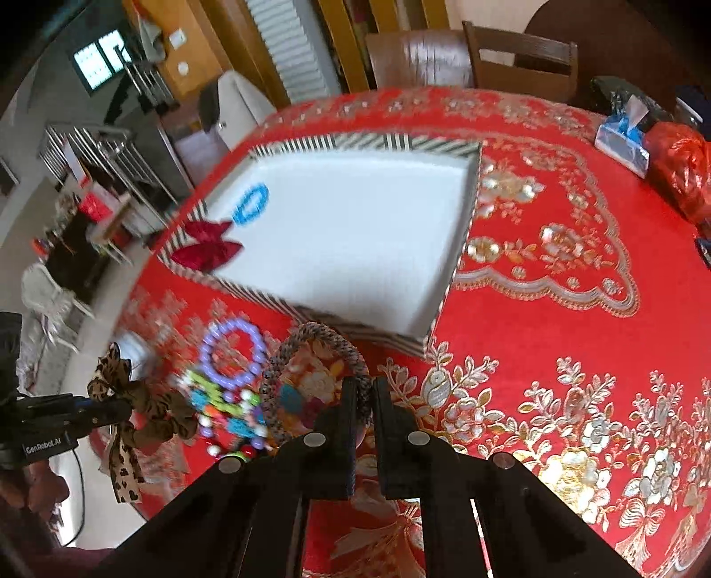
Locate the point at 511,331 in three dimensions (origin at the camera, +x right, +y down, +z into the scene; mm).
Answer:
(108, 11, 173)

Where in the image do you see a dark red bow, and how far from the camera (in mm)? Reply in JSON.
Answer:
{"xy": [207, 244], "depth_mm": 264}

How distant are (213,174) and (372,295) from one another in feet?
1.513

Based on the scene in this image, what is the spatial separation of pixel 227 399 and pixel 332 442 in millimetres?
148

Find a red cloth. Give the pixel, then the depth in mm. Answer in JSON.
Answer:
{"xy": [555, 338], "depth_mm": 162}

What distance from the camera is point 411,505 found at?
13.8 centimetres

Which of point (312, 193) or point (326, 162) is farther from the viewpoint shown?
point (326, 162)

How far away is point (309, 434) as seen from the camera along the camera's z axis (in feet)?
0.264

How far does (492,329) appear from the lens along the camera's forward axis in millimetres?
178

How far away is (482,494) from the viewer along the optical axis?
0.190 feet

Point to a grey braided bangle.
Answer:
[311,351]

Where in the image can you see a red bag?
(680,168)

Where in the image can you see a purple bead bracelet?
(231, 355)

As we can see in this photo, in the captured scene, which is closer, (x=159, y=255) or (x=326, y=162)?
(x=159, y=255)

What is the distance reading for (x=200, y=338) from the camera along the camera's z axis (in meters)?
0.239

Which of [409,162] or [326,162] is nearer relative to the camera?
[409,162]

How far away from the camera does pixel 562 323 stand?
0.540 feet

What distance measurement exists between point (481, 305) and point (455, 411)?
0.080 metres

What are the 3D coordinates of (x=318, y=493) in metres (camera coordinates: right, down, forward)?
(-0.011, 0.051, 0.067)

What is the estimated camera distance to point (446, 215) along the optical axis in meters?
0.231

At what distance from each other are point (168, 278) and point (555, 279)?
0.438 meters

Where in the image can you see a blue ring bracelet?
[251, 202]

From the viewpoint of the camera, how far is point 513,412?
0.149 meters
